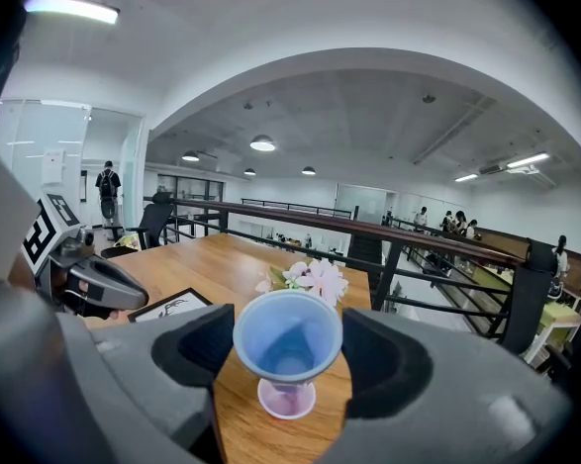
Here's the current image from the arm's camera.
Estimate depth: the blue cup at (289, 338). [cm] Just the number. 9.8
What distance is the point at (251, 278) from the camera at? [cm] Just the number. 54.0
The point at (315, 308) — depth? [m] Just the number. 0.096
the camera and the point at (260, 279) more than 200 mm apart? yes
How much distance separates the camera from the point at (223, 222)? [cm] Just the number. 123.0
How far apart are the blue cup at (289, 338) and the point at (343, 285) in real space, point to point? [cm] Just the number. 21.0
